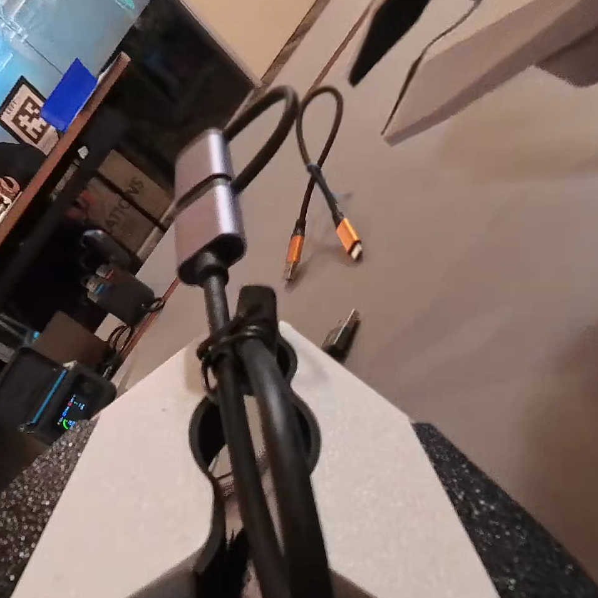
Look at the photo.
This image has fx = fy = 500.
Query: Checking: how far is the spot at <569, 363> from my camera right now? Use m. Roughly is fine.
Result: roughly 0.18 metres
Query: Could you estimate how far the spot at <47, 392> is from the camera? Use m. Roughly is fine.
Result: roughly 0.44 metres
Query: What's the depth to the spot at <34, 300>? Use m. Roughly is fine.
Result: roughly 1.75 metres
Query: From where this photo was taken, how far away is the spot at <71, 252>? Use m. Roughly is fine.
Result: roughly 1.64 metres
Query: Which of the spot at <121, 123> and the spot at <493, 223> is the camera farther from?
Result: the spot at <121, 123>
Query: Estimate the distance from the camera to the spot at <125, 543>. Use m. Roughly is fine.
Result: roughly 0.07 metres
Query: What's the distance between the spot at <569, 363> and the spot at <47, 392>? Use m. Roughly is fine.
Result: roughly 0.42 metres
